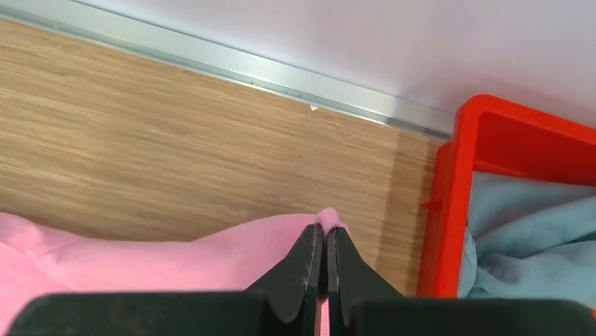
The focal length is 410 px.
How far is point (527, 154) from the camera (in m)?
0.33
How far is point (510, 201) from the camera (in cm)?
32.7
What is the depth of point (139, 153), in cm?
30.3
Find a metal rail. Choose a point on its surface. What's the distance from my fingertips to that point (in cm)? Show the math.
Where the fingertips would meet: at (324, 238), depth ≈ 14.9 cm
Metal rail: at (208, 51), depth ≈ 33.7 cm
Ahead = object depth − fingertip depth = 33.7 − 14.9 = 18.8 cm
Right of the fingertips ≈ -10.1 cm
Down from the fingertips ≈ -13.4 cm
Straight-line distance = √(ahead² + right² + down²) = √(18.8² + (-10.1)² + (-13.4)²) = 25.2 cm
